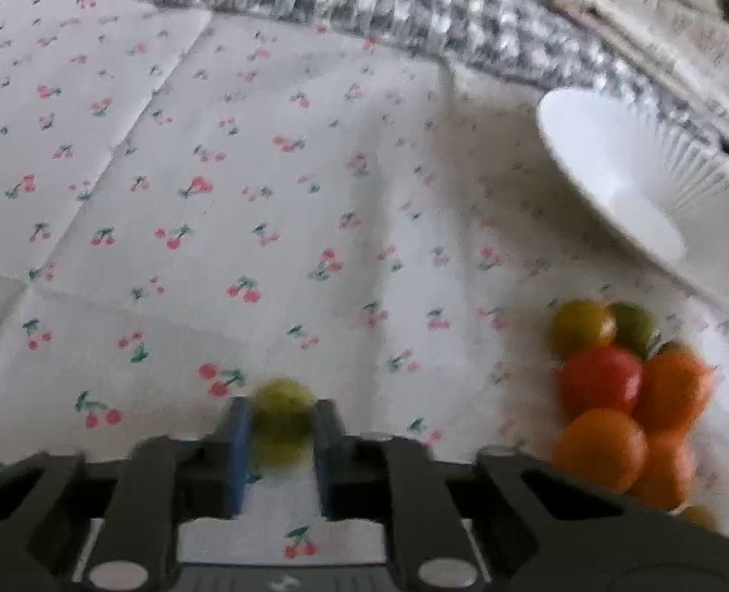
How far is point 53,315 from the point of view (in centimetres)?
19.4

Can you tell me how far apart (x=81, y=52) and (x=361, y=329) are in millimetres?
274

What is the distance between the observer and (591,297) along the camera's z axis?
0.290 metres

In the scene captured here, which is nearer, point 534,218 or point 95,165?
point 95,165

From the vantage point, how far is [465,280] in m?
0.269

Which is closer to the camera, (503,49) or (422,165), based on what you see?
(422,165)

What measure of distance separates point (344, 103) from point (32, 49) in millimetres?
222

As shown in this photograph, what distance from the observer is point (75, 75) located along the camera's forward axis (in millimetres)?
298

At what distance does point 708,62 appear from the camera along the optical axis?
1.759 feet

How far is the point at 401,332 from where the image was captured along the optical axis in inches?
9.25

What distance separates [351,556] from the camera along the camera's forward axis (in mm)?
170

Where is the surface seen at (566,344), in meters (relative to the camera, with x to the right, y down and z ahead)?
(0.095, 0.023, 0.250)

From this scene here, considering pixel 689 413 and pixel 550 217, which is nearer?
pixel 689 413

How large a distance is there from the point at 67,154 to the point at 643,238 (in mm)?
353

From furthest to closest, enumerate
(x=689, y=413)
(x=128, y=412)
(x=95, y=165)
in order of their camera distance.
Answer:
(x=95, y=165), (x=689, y=413), (x=128, y=412)

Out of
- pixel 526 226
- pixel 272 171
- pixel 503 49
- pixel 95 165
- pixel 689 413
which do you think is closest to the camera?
pixel 689 413

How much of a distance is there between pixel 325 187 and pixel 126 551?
0.242 m

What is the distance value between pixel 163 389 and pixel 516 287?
0.177 m

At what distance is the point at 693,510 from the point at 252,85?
1.113 ft

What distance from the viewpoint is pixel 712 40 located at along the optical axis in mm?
537

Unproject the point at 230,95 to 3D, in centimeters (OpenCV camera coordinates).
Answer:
(-8.0, -12.4, 32.2)

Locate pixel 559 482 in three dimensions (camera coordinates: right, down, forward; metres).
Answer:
(0.034, 0.031, 0.088)

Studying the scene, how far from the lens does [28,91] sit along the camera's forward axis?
27.8cm
